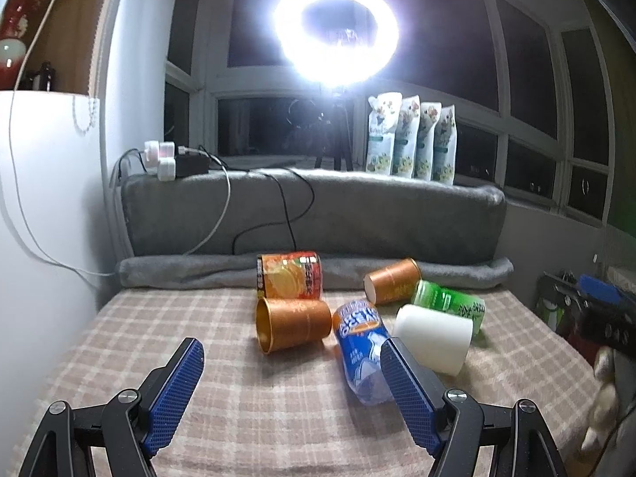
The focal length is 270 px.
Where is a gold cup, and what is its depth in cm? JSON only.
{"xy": [293, 324], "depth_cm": 30.5}
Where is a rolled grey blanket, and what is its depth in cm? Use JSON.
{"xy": [192, 271], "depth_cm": 45.4}
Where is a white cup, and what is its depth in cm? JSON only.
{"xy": [434, 339], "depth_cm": 26.3}
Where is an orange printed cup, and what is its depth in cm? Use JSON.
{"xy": [291, 273], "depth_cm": 38.3}
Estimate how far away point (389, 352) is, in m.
0.108
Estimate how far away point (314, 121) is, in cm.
109.8
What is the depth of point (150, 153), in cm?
39.7
